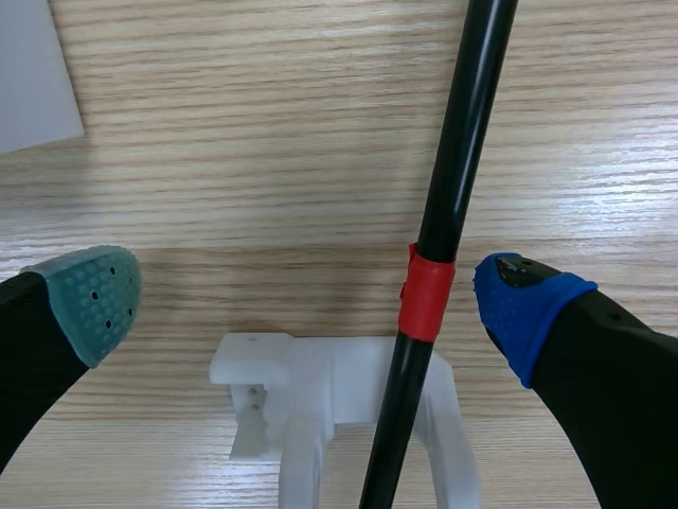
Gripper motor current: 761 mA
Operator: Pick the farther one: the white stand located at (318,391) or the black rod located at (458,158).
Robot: white stand
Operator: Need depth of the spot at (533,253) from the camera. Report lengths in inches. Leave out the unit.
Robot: 5.8
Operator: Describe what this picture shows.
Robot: A black rod with a red band passes over a white plastic piece on a wood-grain surface, with two rubber-tipped black gripper fingers on either side.
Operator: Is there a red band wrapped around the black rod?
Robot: Yes, a red band is wrapped around the black rod.
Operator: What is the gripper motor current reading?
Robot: The gripper motor current is 761 mA.
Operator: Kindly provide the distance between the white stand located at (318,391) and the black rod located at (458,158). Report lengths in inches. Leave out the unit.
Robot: 3.5
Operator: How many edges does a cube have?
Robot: A cube has 12 edges.
